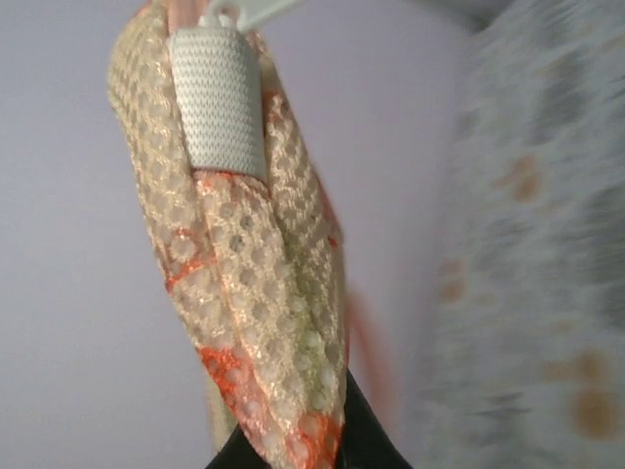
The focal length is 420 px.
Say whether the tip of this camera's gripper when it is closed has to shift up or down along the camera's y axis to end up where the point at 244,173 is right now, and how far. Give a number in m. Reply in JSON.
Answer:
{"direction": "up", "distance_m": 0.044}

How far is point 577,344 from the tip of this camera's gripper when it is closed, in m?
0.430

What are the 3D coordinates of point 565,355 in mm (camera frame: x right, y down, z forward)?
(257, 123, 434)

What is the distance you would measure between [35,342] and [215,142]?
0.549 meters

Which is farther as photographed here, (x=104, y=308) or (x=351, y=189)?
(x=351, y=189)

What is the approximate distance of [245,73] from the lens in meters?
0.071

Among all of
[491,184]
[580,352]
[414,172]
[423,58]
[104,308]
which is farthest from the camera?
[423,58]

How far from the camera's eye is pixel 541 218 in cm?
52.3

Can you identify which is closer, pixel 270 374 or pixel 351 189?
pixel 270 374

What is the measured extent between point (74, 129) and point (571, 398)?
0.662 m

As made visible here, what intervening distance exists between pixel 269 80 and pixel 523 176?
1.895ft

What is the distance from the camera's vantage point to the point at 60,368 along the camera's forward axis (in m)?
0.493

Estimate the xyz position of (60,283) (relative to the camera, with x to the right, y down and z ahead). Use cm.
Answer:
(-31.4, 6.1, 51.3)

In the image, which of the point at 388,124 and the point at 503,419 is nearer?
the point at 503,419

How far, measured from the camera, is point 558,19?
23.95 inches

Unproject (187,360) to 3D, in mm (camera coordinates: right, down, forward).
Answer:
(-162, 161, 539)

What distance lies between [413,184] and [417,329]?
0.235 m

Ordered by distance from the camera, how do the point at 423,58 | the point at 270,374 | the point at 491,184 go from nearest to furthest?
the point at 270,374 → the point at 491,184 → the point at 423,58

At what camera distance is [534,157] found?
0.565m

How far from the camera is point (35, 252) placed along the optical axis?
0.512 metres

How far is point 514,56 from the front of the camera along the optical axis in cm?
68.3

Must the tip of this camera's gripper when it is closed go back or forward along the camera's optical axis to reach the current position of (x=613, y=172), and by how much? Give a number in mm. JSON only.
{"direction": "forward", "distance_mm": 352}

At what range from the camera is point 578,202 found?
18.76 inches

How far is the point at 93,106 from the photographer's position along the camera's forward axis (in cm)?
57.2

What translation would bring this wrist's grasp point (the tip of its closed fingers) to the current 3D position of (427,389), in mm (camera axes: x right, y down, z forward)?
(170, 194, 533)

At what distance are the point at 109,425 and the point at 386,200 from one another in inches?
19.42

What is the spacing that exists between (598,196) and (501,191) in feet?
0.522
